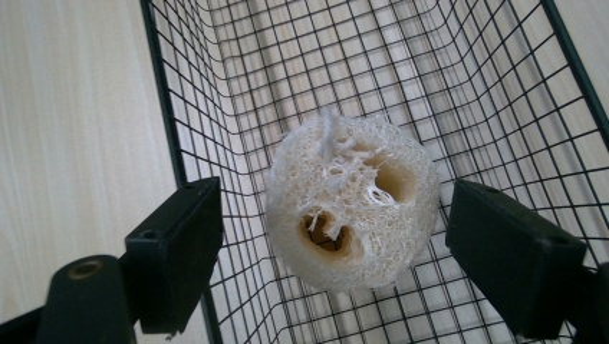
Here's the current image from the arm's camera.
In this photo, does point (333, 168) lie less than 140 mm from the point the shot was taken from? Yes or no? Yes
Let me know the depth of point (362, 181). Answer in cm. Looks like 10.4 cm.
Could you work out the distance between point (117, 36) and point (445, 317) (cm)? Approximately 28.0 cm.
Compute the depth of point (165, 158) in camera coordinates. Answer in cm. 20.4 cm or so.
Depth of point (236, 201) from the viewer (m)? 0.193 m from the camera.
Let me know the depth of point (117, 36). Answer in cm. It's roughly 22.1 cm from the lens.
